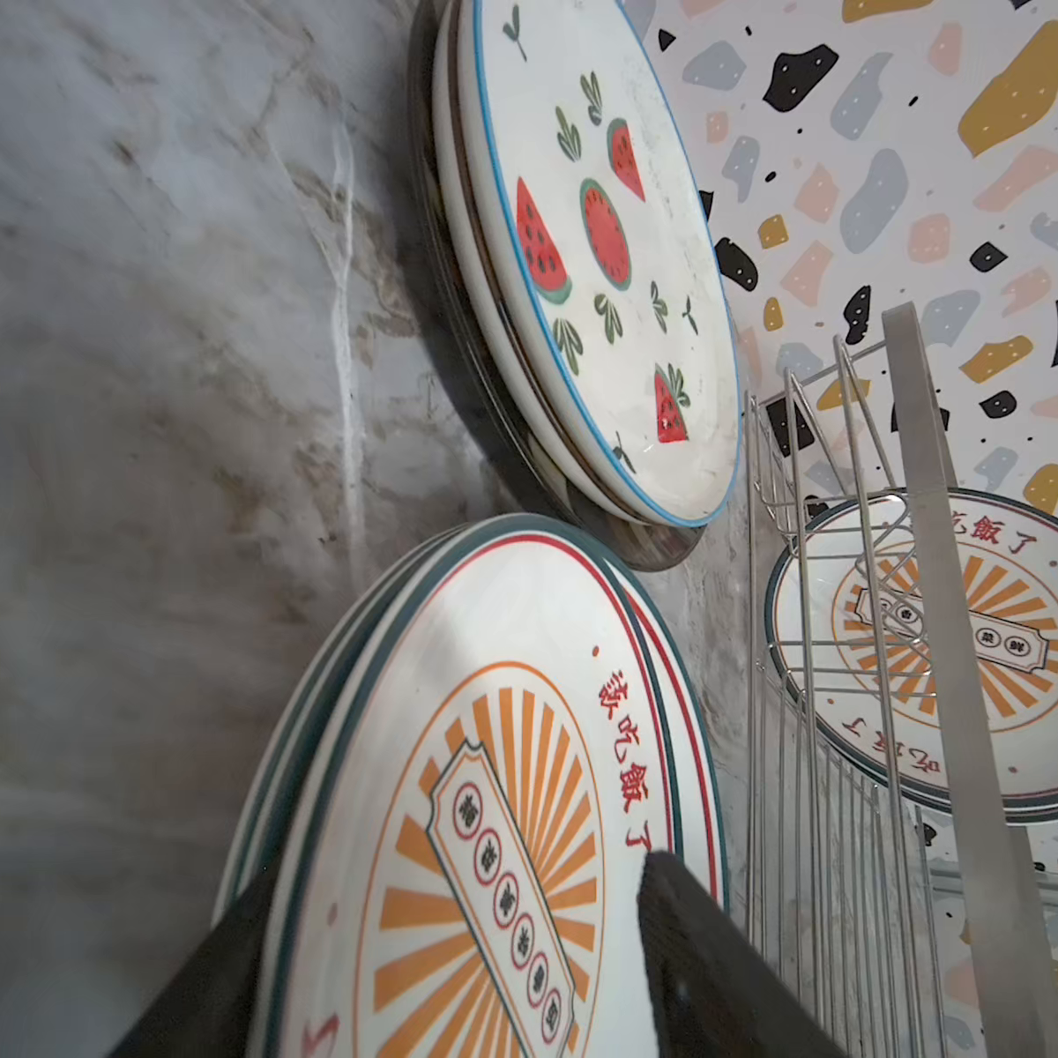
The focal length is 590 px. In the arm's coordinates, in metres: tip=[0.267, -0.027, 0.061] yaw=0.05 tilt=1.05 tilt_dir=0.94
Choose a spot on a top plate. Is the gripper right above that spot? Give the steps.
Top plate: at (587, 204)
Spot straight below the gripper: (356, 876)
Gap right in the picture ~ 0.091 m
Gap up in the picture ~ 0.207 m
Picture right, in the arm's axes = (cos(yaw), sin(yaw)) = (cos(0.05), sin(0.05)) = (0.999, 0.050)
Picture up, in the arm's axes = (-sin(yaw), cos(yaw)) = (-0.050, 0.999)
Move = gap right * picture right + gap up * picture up = 0.091 * (0.999, 0.050) + 0.207 * (-0.050, 0.999) = (0.081, 0.211) m
Goal = tip + move = (0.267, -0.027) + (0.081, 0.211) = (0.348, 0.184) m
Distance to move = sqrt(0.081**2 + 0.211**2) = 0.226 m
Lined up (within 0.02 m)? 0.226 >= 0.02, so no
